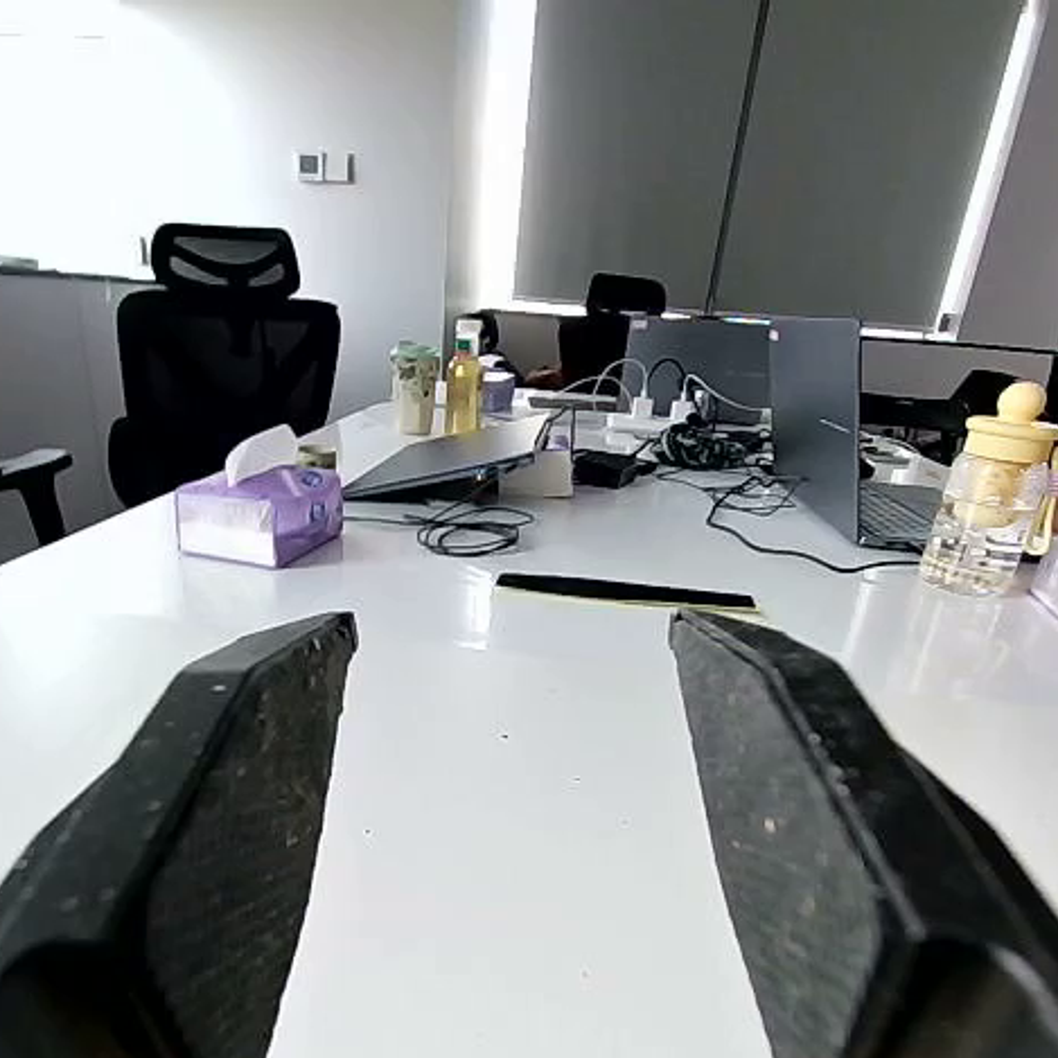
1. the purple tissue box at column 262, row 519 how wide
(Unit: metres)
0.079
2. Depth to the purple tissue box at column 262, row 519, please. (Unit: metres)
0.570
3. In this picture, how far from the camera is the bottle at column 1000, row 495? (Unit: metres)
0.594
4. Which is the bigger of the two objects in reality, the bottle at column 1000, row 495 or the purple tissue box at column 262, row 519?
bottle
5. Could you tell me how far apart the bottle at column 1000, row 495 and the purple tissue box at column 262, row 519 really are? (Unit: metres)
0.631
